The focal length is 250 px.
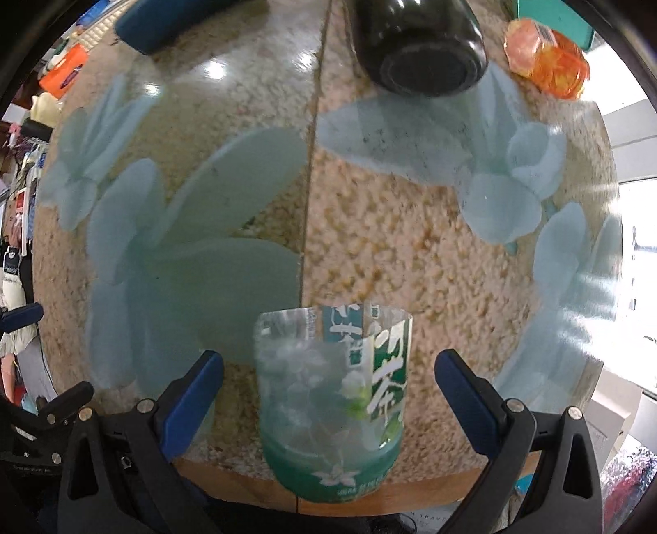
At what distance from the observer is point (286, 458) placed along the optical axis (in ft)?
0.241

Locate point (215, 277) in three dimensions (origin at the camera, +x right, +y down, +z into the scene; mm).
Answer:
(-62, -1, 126)

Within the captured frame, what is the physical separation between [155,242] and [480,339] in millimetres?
205

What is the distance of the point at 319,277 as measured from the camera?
0.415 feet

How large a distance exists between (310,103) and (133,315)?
0.563ft

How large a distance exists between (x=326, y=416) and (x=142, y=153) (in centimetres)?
18.3

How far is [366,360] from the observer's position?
68 mm

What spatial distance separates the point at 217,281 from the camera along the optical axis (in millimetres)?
126

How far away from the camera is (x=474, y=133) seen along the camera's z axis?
0.117 m

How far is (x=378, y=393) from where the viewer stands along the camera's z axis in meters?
0.073

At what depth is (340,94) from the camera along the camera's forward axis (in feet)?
0.377

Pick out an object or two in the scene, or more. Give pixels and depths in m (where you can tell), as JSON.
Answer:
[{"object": "cup", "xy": [335, 405], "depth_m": 0.069}, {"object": "dark bottle", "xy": [419, 45]}]

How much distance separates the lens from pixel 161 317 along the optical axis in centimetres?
12.9

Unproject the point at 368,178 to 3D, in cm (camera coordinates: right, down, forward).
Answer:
(1.9, -5.1, 12.1)

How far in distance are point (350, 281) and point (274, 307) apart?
0.041m
